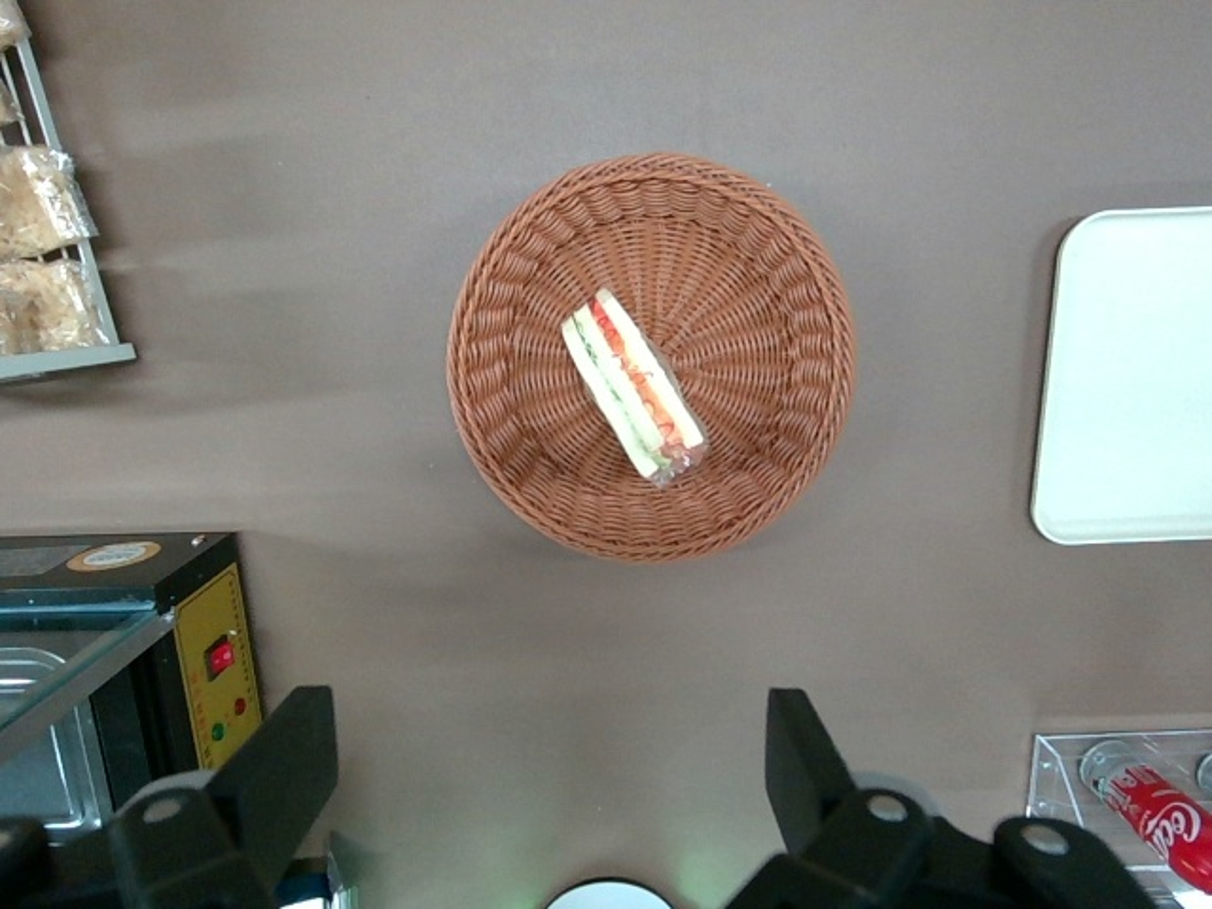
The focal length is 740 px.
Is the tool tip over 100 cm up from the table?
Nope.
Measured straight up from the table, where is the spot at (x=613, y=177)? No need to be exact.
6 cm.
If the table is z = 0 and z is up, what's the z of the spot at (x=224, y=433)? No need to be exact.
0 cm.
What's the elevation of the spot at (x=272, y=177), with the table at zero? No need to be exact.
0 cm.
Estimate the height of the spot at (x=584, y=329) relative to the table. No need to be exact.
6 cm.
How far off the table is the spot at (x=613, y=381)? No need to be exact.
9 cm.
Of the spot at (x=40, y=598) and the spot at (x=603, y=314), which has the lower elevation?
The spot at (x=603, y=314).
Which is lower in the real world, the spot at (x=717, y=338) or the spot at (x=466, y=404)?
The spot at (x=717, y=338).
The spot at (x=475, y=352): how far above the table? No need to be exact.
4 cm.
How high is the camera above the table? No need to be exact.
59 cm.
